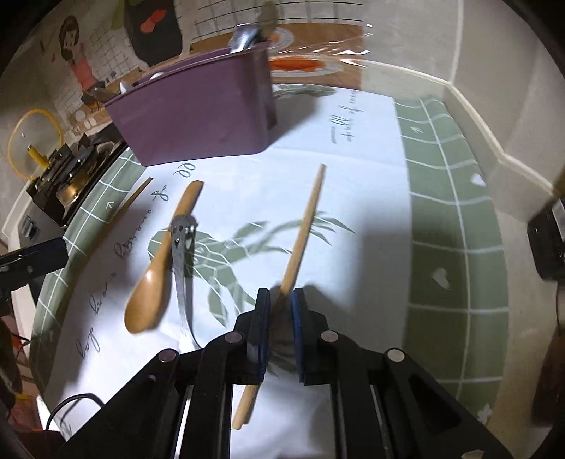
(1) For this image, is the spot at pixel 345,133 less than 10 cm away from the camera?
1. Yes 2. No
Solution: 2
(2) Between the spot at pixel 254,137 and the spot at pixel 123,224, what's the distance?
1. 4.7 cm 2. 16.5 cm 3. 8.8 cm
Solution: 2
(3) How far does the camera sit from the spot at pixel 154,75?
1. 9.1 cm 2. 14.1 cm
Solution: 2
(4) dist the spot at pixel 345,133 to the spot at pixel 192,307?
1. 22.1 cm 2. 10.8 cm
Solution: 1
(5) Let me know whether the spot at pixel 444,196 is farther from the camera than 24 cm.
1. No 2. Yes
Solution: 1
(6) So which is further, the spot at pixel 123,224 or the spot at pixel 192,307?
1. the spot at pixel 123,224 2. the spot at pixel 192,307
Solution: 1
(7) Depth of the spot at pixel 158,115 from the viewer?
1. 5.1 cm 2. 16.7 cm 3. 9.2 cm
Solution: 2
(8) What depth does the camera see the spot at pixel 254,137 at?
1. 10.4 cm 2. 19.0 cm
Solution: 2
